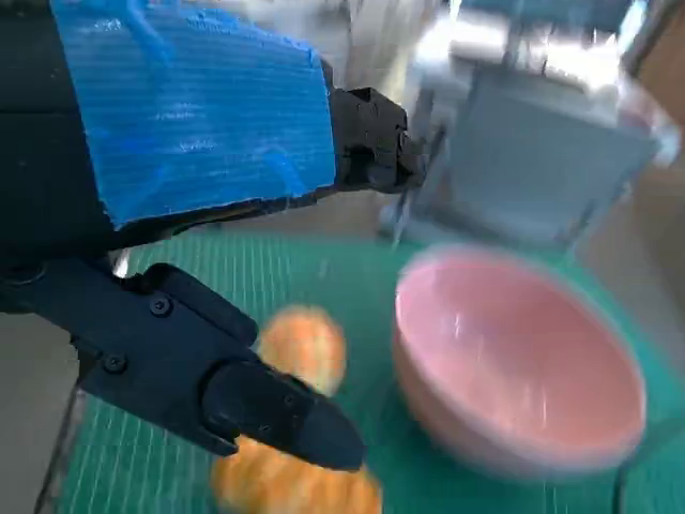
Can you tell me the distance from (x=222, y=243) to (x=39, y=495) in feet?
0.904

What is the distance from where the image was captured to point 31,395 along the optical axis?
293 millimetres

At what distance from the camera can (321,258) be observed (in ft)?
1.599

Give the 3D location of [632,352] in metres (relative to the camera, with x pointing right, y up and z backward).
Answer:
(0.333, -0.106, -0.476)

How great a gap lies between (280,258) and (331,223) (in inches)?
40.76

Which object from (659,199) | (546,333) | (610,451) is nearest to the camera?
(610,451)

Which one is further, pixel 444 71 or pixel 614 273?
pixel 614 273

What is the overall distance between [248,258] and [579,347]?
0.331m

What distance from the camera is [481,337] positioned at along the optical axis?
0.412 metres

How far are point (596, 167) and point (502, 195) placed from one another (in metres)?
0.202

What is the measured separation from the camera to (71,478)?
0.265 metres

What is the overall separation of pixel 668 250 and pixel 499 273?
7.378 ft

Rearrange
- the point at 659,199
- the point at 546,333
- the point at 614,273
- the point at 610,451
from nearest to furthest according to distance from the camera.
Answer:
1. the point at 610,451
2. the point at 546,333
3. the point at 614,273
4. the point at 659,199

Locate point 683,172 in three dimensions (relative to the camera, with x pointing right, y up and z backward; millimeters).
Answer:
(2463, 625, -2992)

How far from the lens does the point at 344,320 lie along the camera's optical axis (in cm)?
42.3

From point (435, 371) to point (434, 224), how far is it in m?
0.792

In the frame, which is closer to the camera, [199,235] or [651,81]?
[199,235]

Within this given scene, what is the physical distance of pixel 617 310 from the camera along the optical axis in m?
0.535

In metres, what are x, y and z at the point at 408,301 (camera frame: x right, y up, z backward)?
(0.058, -0.036, -0.362)

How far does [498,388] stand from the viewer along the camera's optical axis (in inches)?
15.23

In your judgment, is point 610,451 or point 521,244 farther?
point 521,244

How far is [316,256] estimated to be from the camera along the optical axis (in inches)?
19.22

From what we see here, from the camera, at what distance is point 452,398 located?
0.255 meters
